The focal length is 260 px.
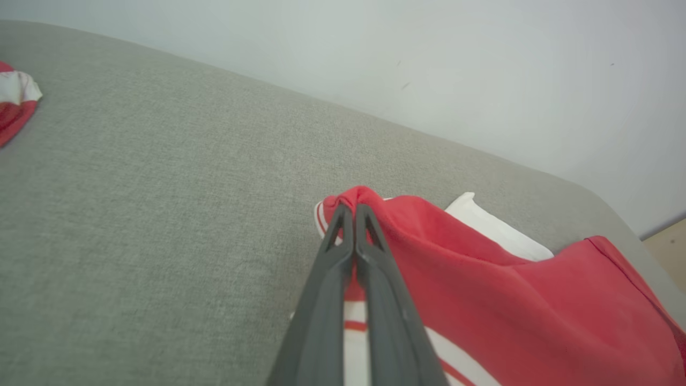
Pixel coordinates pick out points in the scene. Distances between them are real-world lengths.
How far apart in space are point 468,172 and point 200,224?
0.323 m

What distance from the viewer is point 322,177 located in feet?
0.772

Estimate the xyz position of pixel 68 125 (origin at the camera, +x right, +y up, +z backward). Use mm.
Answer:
(-207, 59, -184)

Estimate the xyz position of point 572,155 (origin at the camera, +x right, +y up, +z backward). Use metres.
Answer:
(0.613, 0.131, -0.682)

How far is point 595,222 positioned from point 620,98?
15.74 inches

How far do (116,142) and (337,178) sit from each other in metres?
0.174

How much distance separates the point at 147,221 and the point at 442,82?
0.553 m

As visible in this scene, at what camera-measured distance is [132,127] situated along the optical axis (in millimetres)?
202

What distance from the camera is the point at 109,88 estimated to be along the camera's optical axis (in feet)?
0.736

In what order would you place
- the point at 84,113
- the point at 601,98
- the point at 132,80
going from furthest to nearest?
the point at 601,98 → the point at 132,80 → the point at 84,113

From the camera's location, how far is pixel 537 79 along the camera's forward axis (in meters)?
0.527

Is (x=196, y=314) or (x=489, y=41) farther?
(x=489, y=41)

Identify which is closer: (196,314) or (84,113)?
(196,314)

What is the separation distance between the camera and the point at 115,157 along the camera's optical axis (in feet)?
0.590

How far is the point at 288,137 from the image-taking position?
260 mm

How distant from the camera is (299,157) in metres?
0.243

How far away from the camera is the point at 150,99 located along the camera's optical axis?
0.232 m

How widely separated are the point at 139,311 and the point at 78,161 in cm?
11.9

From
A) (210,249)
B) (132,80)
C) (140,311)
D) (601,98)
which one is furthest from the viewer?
(601,98)

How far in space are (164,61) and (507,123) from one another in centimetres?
66.6

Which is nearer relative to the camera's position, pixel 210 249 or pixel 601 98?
pixel 210 249

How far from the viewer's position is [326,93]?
0.531 m

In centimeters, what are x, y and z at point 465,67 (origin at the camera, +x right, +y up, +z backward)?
(24.0, 27.0, -50.7)
